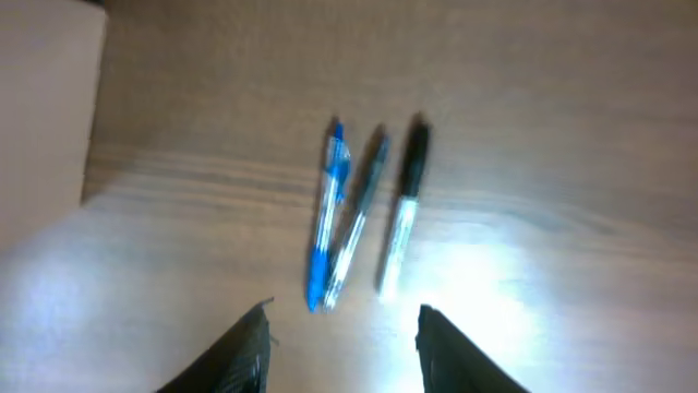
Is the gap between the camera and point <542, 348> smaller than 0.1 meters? nope
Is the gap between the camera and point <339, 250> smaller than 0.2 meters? nope
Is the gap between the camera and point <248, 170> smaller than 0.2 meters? nope
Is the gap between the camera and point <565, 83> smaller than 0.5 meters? yep
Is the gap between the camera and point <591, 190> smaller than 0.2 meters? nope
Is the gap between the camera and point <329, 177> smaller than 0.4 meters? yep
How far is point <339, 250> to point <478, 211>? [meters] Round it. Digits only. 0.11
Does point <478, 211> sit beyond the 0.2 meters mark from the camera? yep
